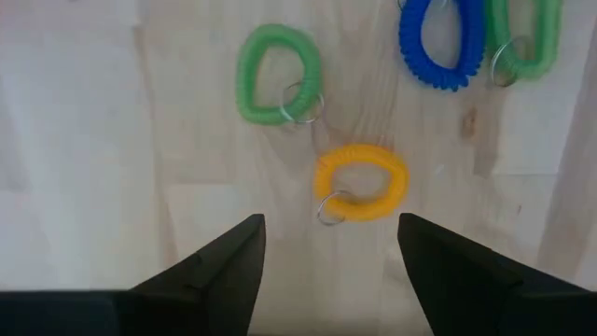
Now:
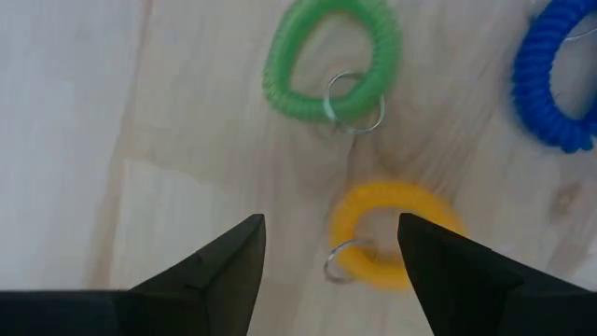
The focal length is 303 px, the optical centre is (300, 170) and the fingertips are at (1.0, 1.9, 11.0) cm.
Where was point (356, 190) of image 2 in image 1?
[322, 159]
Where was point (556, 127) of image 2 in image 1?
[439, 77]
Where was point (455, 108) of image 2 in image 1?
[372, 83]
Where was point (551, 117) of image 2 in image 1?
[433, 71]
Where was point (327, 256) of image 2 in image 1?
[317, 208]
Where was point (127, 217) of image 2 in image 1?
[176, 222]
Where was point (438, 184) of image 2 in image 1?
[379, 137]
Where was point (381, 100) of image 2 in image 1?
[319, 95]
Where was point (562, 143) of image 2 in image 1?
[448, 86]
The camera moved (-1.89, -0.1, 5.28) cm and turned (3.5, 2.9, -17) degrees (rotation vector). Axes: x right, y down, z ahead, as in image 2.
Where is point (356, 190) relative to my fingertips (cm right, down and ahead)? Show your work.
Same point in image 1: (322, 159)
Lens distortion: small
Corrected for the turn = (322, 159) rotated by (-3.5, -2.9, 17) degrees = (306, 182)
Parallax in x = 306 - 356 = -50 px
Pixels from centre = 306 - 300 = 6 px
Depth = (focal length * move right - pixels from centre * move ahead) / parallax = (303 * (-1.89) - 6 * 5.28) / (-50) = (-572.67 - 31.68) / (-50) = -604.35 / (-50) = 12.1 cm
Right of the camera = (x - centre x) * depth / focal length = (356 - 300) * 12.1 / 303 = 2.2 cm
Down from the camera = (y - centre y) * depth / focal length = (190 - 170) * 12.1 / 303 = 0.8 cm
Offset = (right, down, depth) - fingertips = (2.2, 0.8, 12.1) - (1.0, 1.9, 11.0) = (1.2, -1.1, 1.1) cm
Between the fingers? maybe
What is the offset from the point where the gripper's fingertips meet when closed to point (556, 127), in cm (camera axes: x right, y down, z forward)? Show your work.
Same point in image 1: (439, 77)
Lens distortion: small
Corrected for the turn = (439, 77) rotated by (-3.5, -2.9, 17) degrees = (437, 139)
Parallax in x = 437 - 556 = -119 px
Pixels from centre = 437 - 300 = 137 px
Depth = (focal length * move right - pixels from centre * move ahead) / parallax = (303 * (-1.89) - 137 * 5.28) / (-119) = (-572.67 - 723.36) / (-119) = -1296.03 / (-119) = 10.9 cm
Right of the camera = (x - centre x) * depth / focal length = (556 - 300) * 10.9 / 303 = 9.2 cm
Down from the camera = (y - centre y) * depth / focal length = (127 - 170) * 10.9 / 303 = -1.5 cm
Offset = (right, down, depth) - fingertips = (9.2, -1.5, 10.9) - (1.0, 1.9, 11.0) = (8.2, -3.4, -0.1) cm
Between the fingers? no
